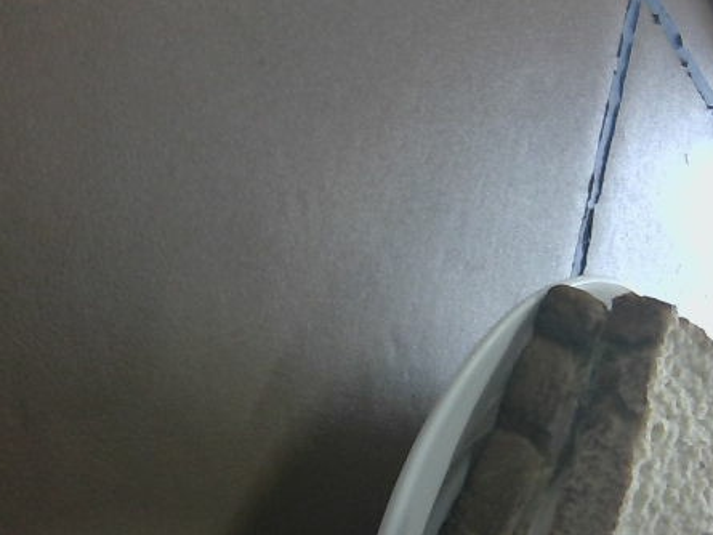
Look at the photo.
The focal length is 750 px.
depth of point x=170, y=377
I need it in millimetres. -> Depth: 154 millimetres.
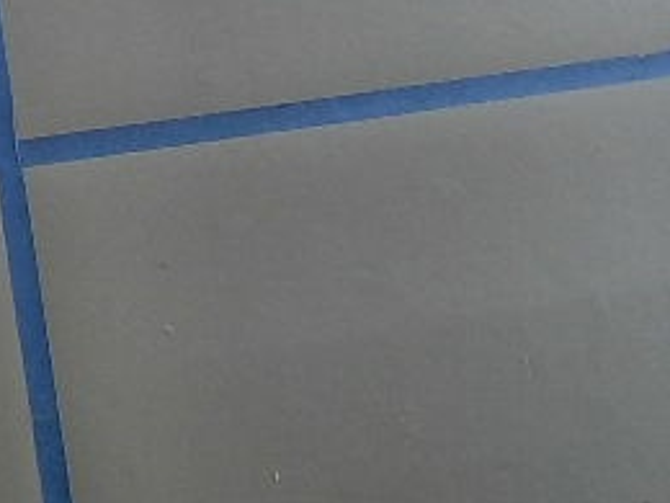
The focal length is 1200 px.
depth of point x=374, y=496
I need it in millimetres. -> Depth: 425 millimetres.
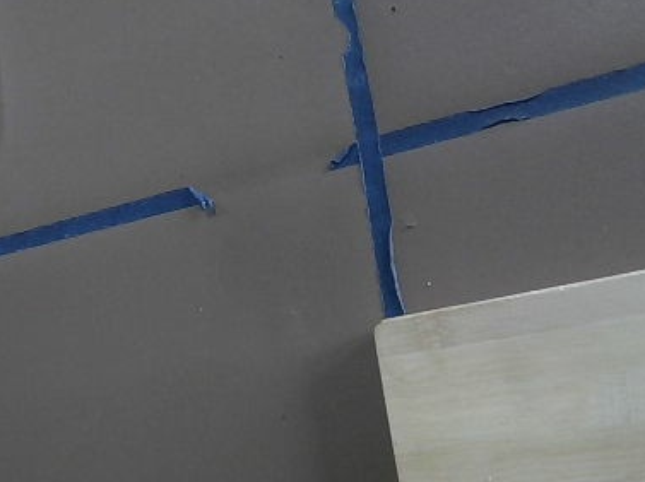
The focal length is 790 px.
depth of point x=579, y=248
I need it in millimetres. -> Depth: 316 millimetres.
